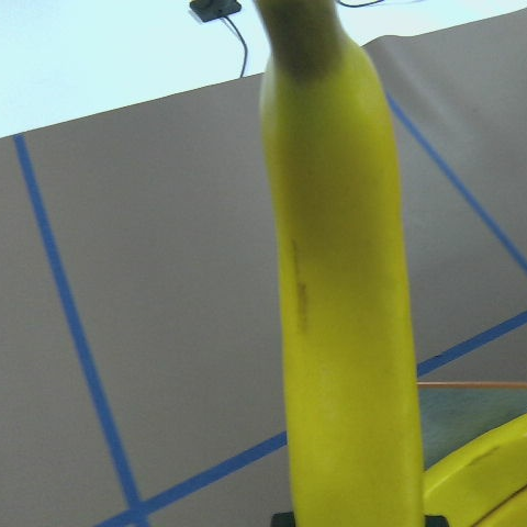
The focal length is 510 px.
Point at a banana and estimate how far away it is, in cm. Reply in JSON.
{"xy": [349, 368], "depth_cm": 11.9}
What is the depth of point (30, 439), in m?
0.38
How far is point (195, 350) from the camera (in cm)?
42.9
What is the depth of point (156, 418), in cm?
39.7
